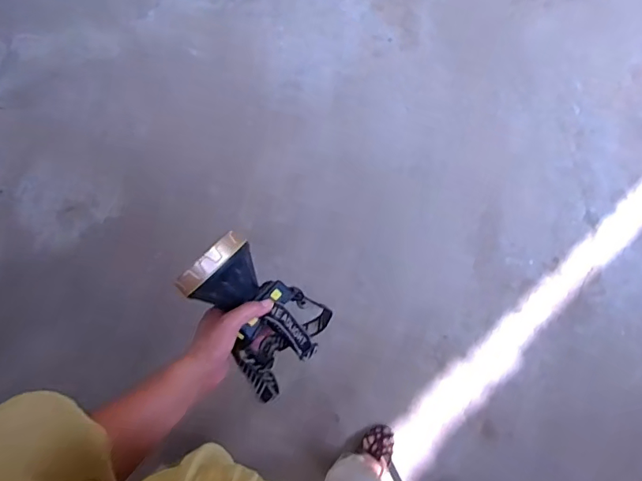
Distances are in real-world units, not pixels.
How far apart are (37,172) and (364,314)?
1144 mm

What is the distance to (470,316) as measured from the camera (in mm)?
1444

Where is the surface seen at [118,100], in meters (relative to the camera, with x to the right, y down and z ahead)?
(-0.703, -0.487, 1.739)

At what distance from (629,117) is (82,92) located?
1867 millimetres

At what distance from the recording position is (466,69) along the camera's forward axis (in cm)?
173.3

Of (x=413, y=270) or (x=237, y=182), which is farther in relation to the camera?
(x=237, y=182)

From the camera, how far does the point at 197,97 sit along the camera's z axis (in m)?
1.711

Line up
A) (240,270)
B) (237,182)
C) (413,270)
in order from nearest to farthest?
(240,270) → (413,270) → (237,182)

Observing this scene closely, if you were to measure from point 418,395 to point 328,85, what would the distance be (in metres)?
1.066

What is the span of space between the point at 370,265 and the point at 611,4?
1.344 m

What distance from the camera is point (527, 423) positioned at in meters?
1.358

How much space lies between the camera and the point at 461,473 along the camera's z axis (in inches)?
52.14

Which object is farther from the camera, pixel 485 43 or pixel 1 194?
pixel 485 43

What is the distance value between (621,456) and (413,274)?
708 mm

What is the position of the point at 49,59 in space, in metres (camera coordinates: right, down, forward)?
(-1.007, -0.672, 1.855)

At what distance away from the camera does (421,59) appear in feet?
5.801

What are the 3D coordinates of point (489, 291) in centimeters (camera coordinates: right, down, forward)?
(49.9, 15.1, 148.2)

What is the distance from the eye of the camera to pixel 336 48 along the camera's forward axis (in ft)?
5.941

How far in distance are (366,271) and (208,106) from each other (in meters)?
0.783

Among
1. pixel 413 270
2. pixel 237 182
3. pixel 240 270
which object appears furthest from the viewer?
pixel 237 182

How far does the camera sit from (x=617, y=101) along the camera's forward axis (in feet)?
5.534

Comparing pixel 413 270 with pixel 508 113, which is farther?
pixel 508 113

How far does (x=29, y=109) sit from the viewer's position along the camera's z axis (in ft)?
5.869
